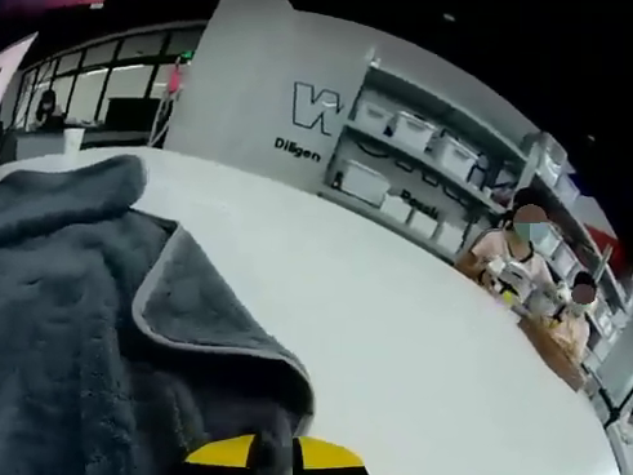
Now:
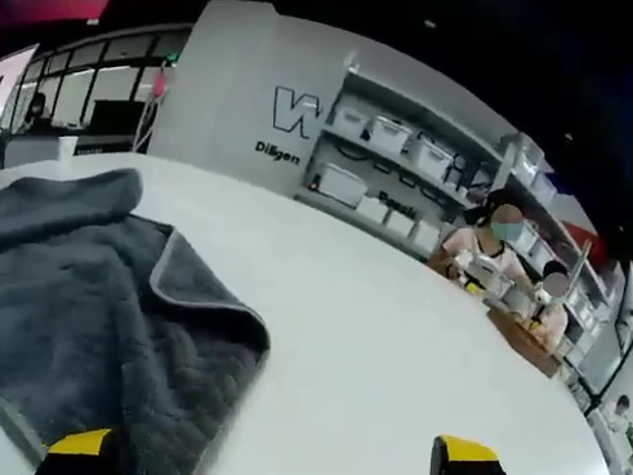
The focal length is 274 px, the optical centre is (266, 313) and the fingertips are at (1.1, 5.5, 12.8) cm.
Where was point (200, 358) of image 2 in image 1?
[208, 435]
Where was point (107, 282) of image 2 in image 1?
[79, 304]
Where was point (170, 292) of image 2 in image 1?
[161, 323]
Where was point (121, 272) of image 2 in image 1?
[102, 288]
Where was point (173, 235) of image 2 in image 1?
[177, 233]
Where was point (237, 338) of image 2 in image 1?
[266, 396]
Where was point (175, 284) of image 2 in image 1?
[173, 307]
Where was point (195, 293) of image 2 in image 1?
[201, 322]
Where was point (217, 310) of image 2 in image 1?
[233, 357]
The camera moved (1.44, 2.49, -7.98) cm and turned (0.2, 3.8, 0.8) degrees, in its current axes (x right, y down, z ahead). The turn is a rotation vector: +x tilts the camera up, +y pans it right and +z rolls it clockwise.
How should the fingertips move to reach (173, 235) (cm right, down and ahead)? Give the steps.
Same point in image 1: (177, 233)
Lens distortion: too large to triangulate
Depth: about 29.1 cm
Right of the camera: about -10.6 cm
Down from the camera: about -8.9 cm
Offset = (right, down, depth) - fingertips = (-10.6, -8.9, 29.1) - (1.1, 5.5, 12.8) = (-11.7, -14.4, 16.3) cm
Would closing now pinch that exact spot? no
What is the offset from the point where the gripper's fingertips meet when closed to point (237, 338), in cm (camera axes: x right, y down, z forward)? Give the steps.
Same point in image 1: (266, 396)
Lens distortion: small
With the camera's turn undone = (266, 396) rotated by (-0.2, -3.8, -0.8) degrees = (249, 397)
Parallax in y = 397 - 338 = 59 px
Pixels from centre = 397 - 313 = 84 px
Depth = (focal length * move down - pixels from centre * move ahead) / parallax = (274 * 2.49 - 84 * (-7.98)) / 59 = (682.26 - (-670.32)) / 59 = 1352.58 / 59 = 22.9 cm
Right of the camera = (x - centre x) * depth / focal length = (237 - 266) * 22.9 / 274 = -2.4 cm
Down from the camera = (y - centre y) * depth / focal length = (338 - 313) * 22.9 / 274 = 2.1 cm
Offset = (right, down, depth) - fingertips = (-2.4, 2.1, 22.9) - (1.1, 5.5, 12.8) = (-3.5, -3.4, 10.1) cm
Would closing now pinch that exact spot? no
